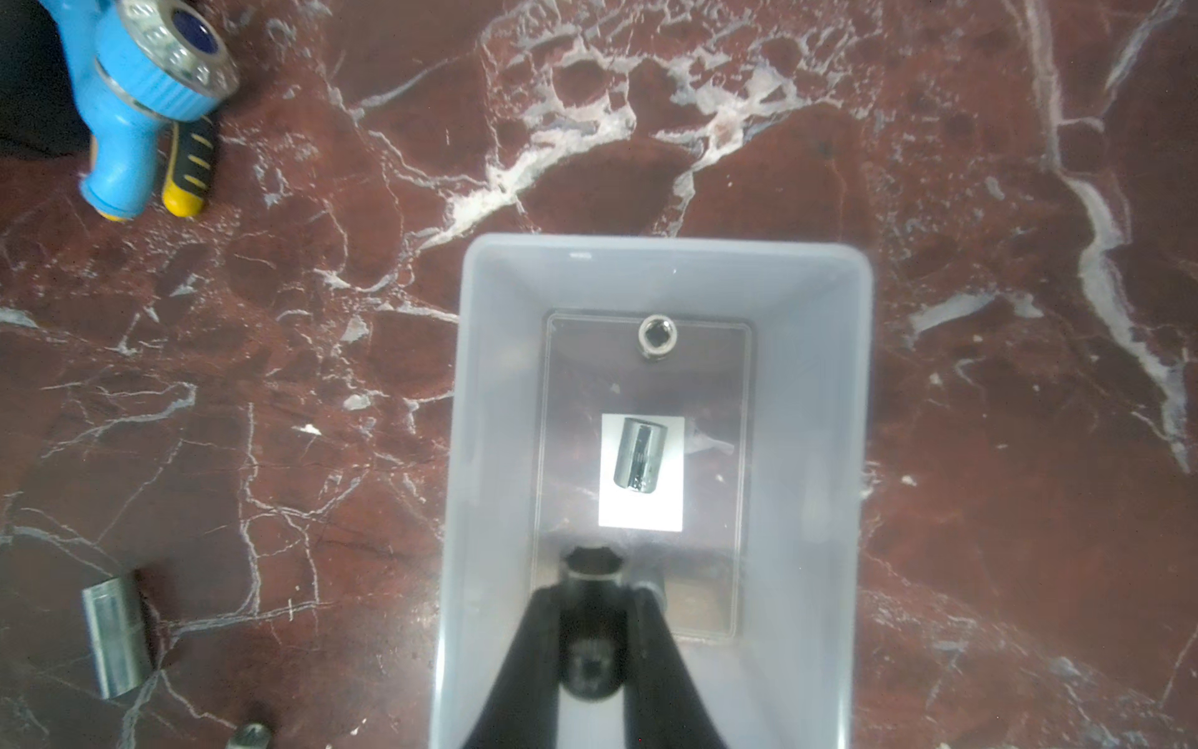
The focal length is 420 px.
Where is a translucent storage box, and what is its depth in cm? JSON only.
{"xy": [742, 526], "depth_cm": 17.7}
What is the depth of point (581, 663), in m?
0.070
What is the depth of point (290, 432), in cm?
20.2
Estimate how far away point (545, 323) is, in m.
0.188
